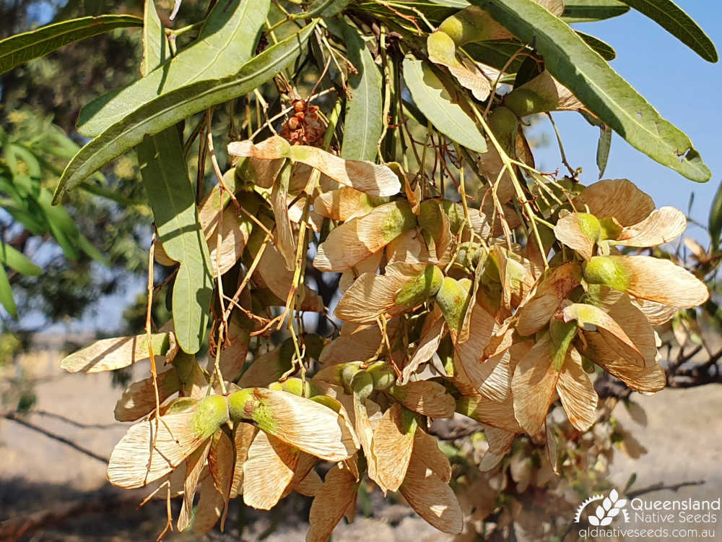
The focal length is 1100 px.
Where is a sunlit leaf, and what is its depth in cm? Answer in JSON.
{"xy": [179, 109], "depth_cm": 32.6}
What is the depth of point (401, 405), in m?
0.343
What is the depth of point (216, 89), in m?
0.331
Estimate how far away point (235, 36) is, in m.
0.356
